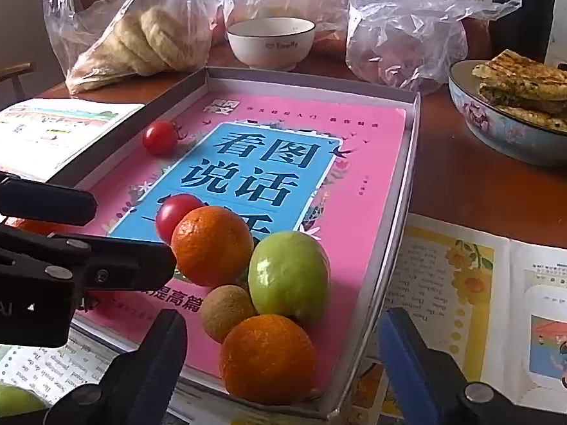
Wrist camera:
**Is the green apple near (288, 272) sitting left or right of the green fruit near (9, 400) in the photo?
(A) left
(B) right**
(B) right

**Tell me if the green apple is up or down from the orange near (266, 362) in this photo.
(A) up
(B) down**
(A) up

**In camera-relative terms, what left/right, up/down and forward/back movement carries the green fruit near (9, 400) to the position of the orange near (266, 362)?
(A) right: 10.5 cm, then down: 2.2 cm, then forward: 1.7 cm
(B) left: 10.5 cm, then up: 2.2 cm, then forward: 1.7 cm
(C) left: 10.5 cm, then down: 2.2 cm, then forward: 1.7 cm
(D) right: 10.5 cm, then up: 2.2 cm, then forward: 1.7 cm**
(D) right: 10.5 cm, then up: 2.2 cm, then forward: 1.7 cm

